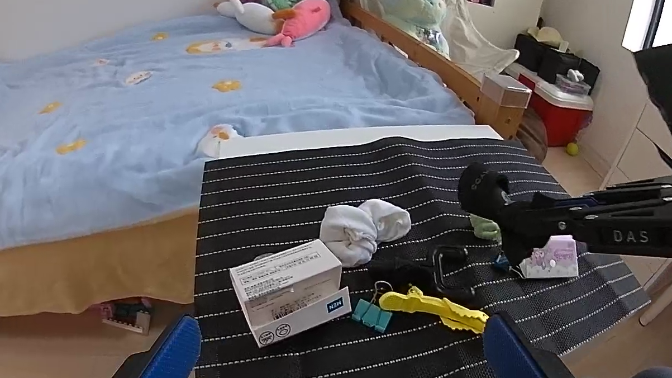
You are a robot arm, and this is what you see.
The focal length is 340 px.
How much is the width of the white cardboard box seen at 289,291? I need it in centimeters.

7 centimeters

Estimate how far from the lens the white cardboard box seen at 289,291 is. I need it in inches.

8 inches

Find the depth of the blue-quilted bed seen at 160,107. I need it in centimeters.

62 centimeters

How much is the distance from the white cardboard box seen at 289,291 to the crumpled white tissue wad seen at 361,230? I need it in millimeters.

84 millimeters

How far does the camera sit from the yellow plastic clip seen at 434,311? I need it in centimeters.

23 centimeters

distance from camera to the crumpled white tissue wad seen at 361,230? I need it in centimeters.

26 centimeters

